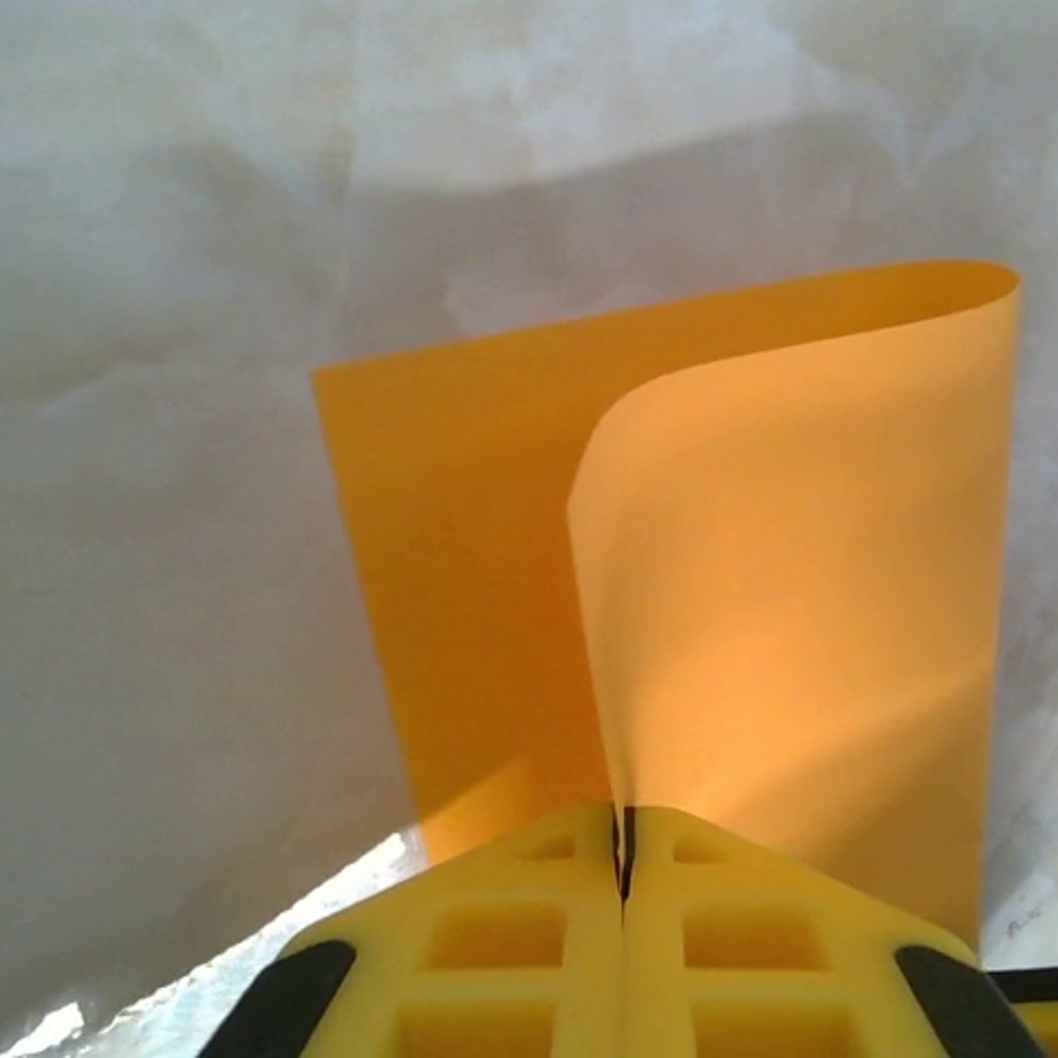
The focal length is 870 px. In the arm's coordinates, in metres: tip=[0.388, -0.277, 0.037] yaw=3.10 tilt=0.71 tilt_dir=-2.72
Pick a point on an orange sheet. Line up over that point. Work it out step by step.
Orange sheet: at (781, 534)
Where the gripper would land: (535, 792)
Error right in the image ≈ 0.042 m
Error up in the image ≈ 0.029 m
Image right, in the arm's axes = (cos(yaw), sin(yaw)) = (cos(3.10), sin(3.10)) = (-0.999, 0.042)
Image up, in the arm's axes = (-sin(yaw), cos(yaw)) = (-0.042, -0.999)
Move = error right × image right + error up × image up = 0.042 × (-0.999, 0.042) + 0.029 × (-0.042, -0.999) = (-0.043, -0.027) m
Target = tip + move = (0.388, -0.277) + (-0.043, -0.027) = (0.345, -0.304) m
Distance to move = √((-0.043)² + (-0.027)²) = 0.051 m
Lined up before moving (within 0.02 m)? 0.051 ≥ 0.02, so no
